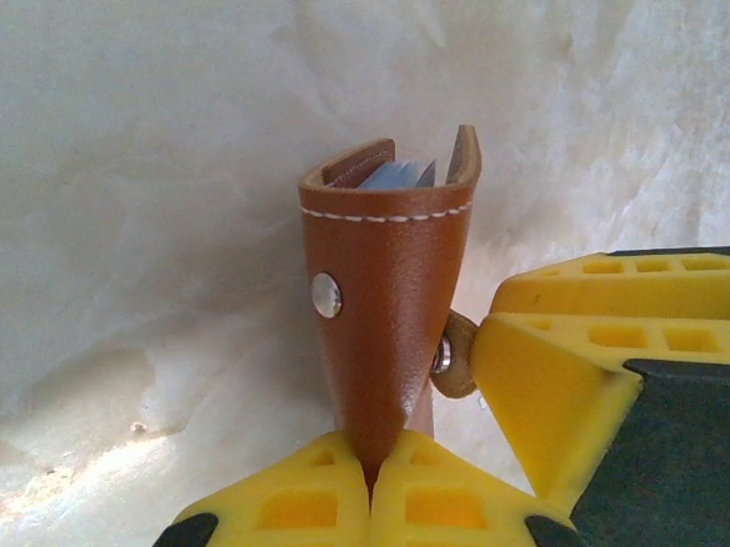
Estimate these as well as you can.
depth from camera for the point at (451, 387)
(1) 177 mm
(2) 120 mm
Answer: 2
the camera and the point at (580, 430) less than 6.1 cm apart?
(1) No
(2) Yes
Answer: 1
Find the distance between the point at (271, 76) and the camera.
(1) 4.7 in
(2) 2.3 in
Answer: 1
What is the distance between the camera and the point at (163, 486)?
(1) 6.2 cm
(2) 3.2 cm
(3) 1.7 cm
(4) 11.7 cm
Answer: 4
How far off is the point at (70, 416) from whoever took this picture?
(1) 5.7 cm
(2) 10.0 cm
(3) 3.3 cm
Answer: 2
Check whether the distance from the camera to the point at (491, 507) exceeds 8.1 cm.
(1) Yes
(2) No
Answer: 2
